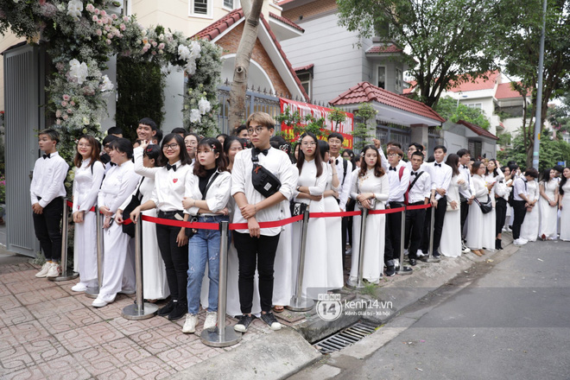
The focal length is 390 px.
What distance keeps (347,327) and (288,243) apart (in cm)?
130

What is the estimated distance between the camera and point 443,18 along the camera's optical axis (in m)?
13.9

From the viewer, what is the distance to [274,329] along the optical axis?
3982 millimetres

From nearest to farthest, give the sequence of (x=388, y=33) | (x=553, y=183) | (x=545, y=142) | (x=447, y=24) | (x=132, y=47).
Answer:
(x=132, y=47) → (x=553, y=183) → (x=447, y=24) → (x=388, y=33) → (x=545, y=142)

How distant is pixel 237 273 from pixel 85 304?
1899 mm

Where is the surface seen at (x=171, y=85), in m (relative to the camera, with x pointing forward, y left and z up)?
(7.50, 2.17, 1.99)

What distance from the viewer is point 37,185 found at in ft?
18.0

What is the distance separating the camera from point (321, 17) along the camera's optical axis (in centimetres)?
1947

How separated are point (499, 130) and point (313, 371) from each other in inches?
2134

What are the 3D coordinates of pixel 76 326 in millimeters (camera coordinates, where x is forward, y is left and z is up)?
(4027, 2143, -1406)

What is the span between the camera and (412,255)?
277 inches

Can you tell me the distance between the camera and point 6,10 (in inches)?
204

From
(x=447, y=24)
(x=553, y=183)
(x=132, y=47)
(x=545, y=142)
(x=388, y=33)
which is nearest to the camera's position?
(x=132, y=47)

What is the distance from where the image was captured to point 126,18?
6398 millimetres

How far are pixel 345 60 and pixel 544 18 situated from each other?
317 inches

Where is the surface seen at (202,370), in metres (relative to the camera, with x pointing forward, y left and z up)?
(3.22, 0.68, -1.48)

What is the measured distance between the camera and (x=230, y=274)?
4.34 m

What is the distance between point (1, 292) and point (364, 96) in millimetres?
9660

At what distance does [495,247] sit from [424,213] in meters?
3.34

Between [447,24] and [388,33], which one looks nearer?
[447,24]

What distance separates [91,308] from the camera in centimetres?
449

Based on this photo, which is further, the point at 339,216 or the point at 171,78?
the point at 171,78

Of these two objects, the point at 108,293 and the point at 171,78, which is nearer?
the point at 108,293
